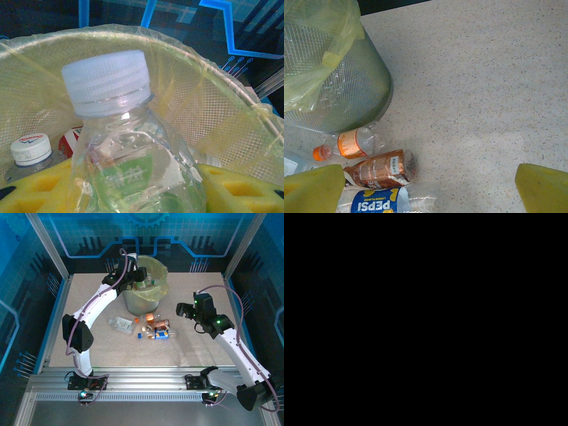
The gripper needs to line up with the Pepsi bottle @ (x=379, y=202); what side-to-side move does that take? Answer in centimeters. left by 7.4 cm
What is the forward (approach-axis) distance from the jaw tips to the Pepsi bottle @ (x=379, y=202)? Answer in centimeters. approximately 10.5 cm
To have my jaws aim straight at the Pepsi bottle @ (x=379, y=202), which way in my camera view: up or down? down
